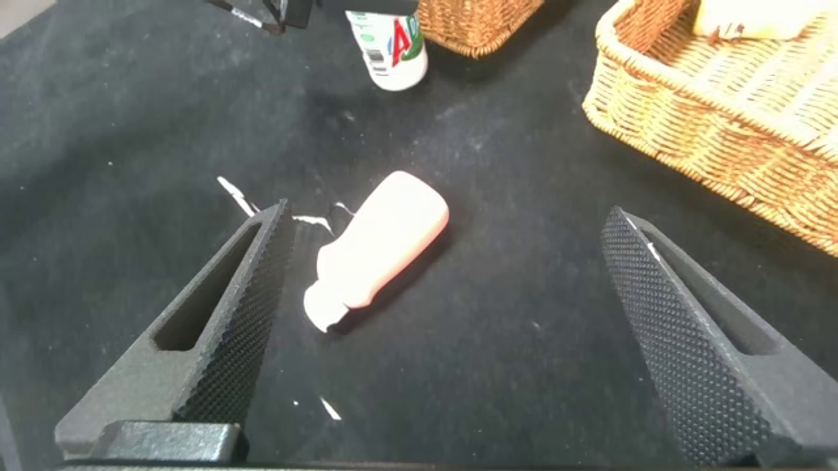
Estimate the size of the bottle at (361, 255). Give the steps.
Real size ≈ 11.6 cm
Edge pixels: (306, 311), (430, 187)
Size in pixels = √((430 − 306)² + (311 − 187)²) = 175 px
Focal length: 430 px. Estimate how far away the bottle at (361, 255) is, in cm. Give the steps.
Depth = focal length × real size ÷ size in pixels = 430 × 11.6 ÷ 175 = 28.5 cm
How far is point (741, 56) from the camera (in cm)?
30.1
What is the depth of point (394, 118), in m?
0.357
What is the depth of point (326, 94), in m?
0.386
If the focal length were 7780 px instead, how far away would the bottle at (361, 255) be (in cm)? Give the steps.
Depth = focal length × real size ÷ size in pixels = 7780 × 11.6 ÷ 175 = 515.7 cm
